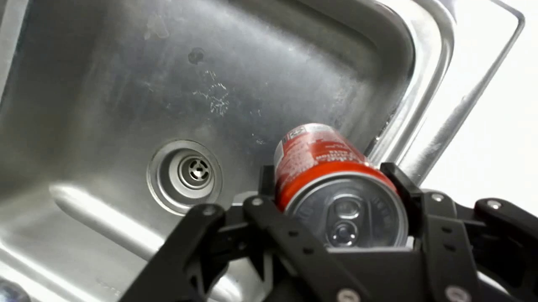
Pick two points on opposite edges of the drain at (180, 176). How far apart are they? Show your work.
Actual size ≈ 11.2 cm
Opposite edges: (150, 189), (217, 162)
Apparent size = √((217 - 150)² + (189 - 162)²) = 72 px
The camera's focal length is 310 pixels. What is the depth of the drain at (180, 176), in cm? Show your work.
Distance = focal length · actual size / apparent size = 310 · 11.2 / 72 = 48.2 cm
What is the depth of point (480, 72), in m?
0.262
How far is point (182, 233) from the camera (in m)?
0.104
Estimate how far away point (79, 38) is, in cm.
38.5
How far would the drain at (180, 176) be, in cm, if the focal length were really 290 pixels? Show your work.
Distance = focal length · actual size / apparent size = 290 · 11.2 / 72 = 45.1 cm
